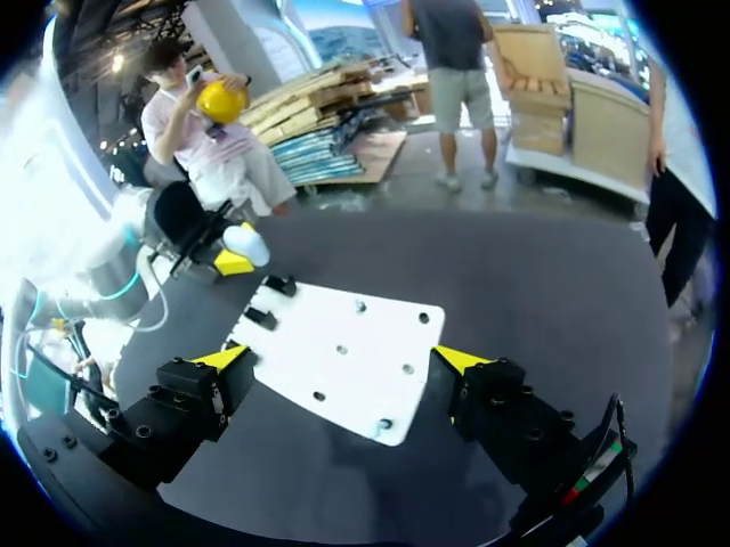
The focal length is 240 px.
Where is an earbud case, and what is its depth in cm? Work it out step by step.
Pixel: (245, 242)
Edges: (241, 255), (256, 230)
Span in the image = sqrt((256 - 241)**2 + (255 - 230)**2) = 29 px
True span ~ 3.0 cm
Distance from the camera = focal length * true span / span in the image = 240 * 3.0 / 29 = 24.8 cm
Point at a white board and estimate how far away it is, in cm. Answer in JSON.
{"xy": [365, 325], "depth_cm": 28.2}
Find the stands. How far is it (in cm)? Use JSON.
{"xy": [280, 286], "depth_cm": 35.6}
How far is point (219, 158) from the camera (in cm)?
81.6
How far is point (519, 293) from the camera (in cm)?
23.0
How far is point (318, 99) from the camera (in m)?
1.46
